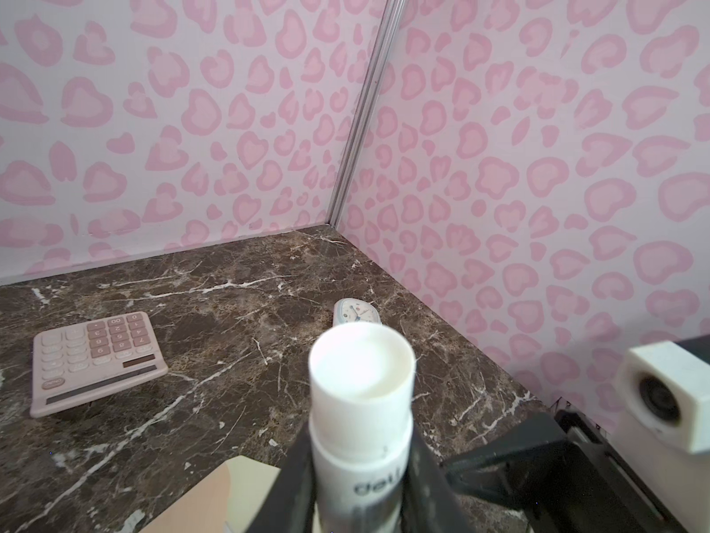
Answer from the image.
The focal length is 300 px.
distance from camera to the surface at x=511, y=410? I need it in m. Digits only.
0.561
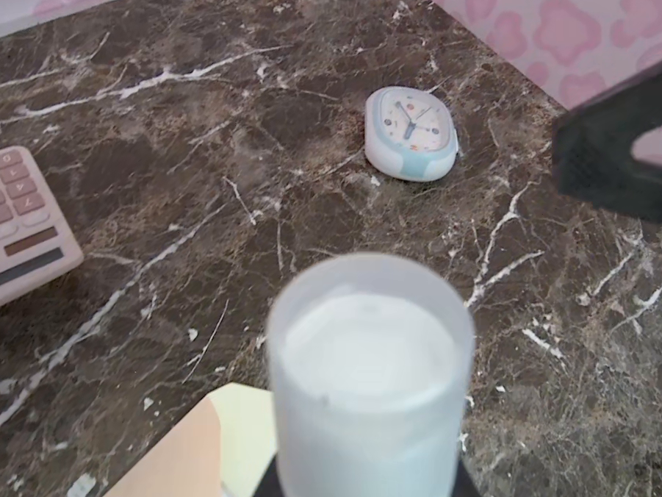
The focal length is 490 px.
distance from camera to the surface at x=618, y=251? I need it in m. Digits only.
0.506
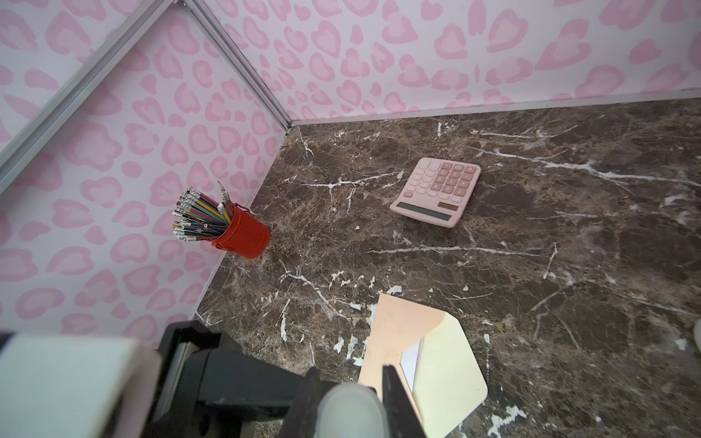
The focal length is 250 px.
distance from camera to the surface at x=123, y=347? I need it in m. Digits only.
0.066
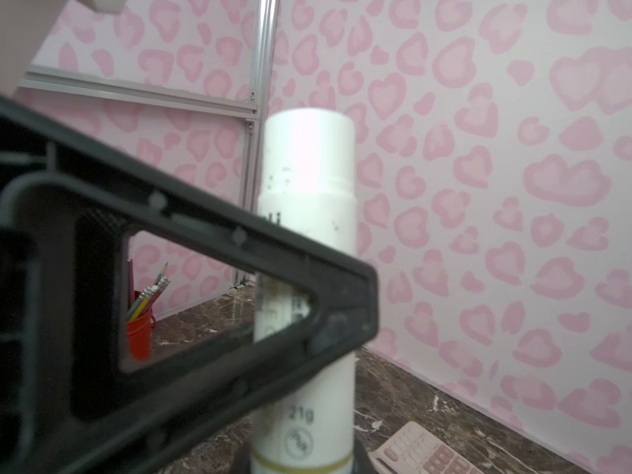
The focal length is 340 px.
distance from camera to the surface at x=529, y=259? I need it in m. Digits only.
0.560
